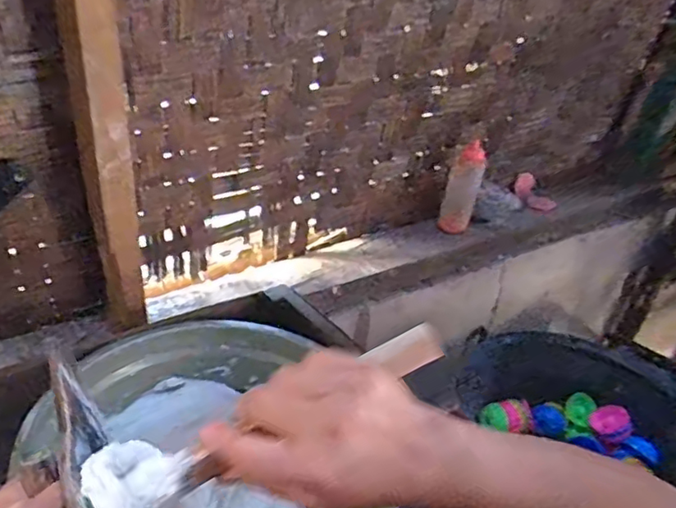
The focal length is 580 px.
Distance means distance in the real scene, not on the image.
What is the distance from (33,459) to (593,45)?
1.317 m

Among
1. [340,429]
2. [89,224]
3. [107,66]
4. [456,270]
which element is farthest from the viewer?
[456,270]

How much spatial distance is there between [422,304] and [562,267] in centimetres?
42.0

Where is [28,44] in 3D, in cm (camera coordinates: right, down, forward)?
(-34.8, -23.1, 64.5)

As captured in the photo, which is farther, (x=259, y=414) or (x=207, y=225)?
(x=207, y=225)

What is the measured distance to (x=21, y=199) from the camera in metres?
0.724

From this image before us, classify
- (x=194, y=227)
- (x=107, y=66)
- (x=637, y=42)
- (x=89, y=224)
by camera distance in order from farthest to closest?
(x=637, y=42)
(x=194, y=227)
(x=89, y=224)
(x=107, y=66)

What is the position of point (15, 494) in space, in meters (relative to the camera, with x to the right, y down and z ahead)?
(-0.189, 0.141, 0.314)

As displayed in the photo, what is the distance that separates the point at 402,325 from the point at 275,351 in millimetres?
429

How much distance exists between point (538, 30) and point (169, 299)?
33.18 inches

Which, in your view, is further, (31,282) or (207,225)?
(207,225)

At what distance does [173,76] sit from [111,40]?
7.08 inches

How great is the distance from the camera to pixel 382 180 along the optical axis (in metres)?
1.172

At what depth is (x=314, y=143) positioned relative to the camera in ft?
3.302

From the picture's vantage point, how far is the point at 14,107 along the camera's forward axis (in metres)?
0.669

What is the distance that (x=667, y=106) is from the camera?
149.7cm

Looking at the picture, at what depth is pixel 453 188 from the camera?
1.238 metres

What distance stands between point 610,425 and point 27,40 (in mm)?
1060

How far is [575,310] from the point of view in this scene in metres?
1.536

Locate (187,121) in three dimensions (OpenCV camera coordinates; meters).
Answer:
(-0.220, -0.187, 0.842)

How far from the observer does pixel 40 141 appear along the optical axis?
27.78 inches

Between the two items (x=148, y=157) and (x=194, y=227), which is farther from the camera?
(x=194, y=227)

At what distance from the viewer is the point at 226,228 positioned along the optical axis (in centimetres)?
97.9
